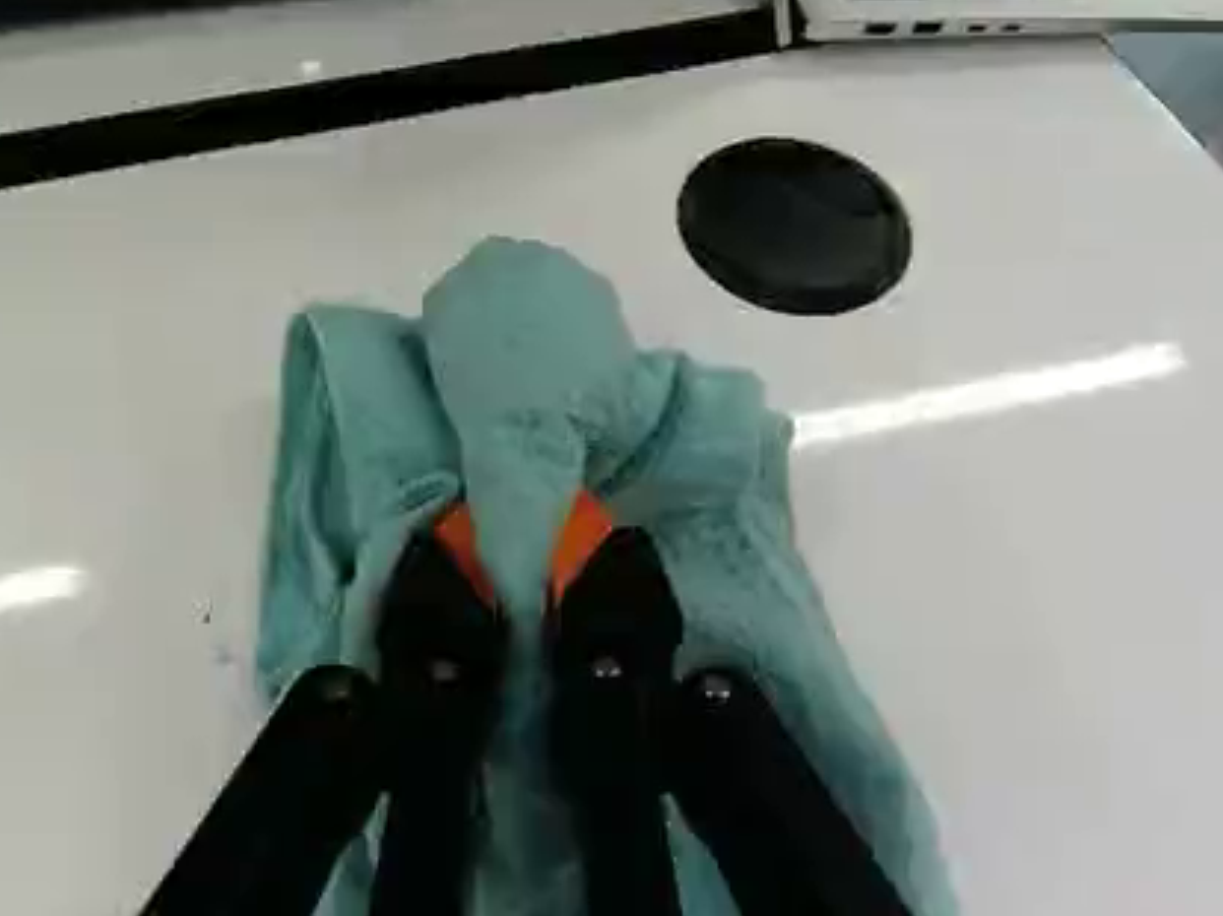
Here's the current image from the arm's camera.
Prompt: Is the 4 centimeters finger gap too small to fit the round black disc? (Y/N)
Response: Y

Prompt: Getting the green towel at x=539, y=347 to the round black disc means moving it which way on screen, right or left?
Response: right

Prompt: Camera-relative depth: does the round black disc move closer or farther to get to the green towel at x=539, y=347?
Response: closer

